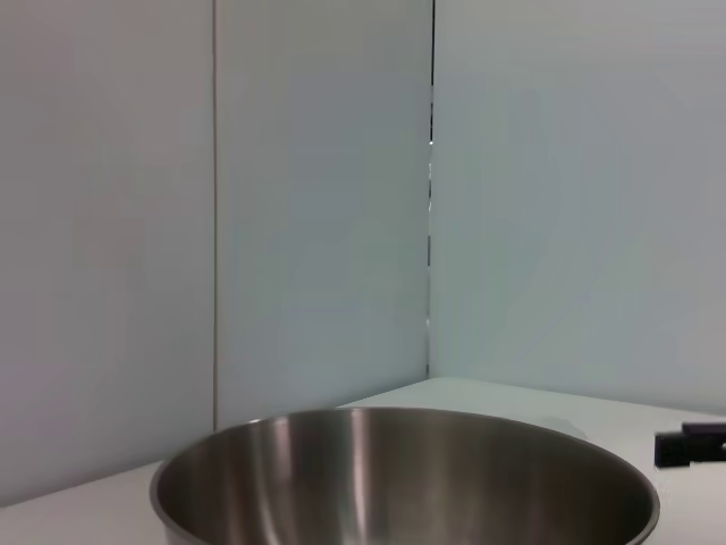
Input: Of the point at (296, 492) and the point at (500, 334), which has the smaller depth?
Output: point at (296, 492)
Input: Give the depth of the point at (131, 291) relative to the camera. Report lengths in centimeters. Digits only.
Output: 57.8
Input: What distance separates the point at (296, 492) from the point at (500, 334) in centimeters? Digits only.
Output: 56.6
Input: Say which is more distant from the camera: the point at (360, 487) or the point at (364, 74).
Output: point at (364, 74)
Input: I'd like the distance from the camera to the point at (184, 158). Report lengths in centimeters. Digits only.
Output: 61.5
Input: The point at (633, 341) is how far from the camera in centimeters? Digits only.
Output: 81.3
Input: Let me check the distance from the point at (364, 74) to the point at (360, 487). Report lengths in centimeters. Digits only.
Output: 56.0
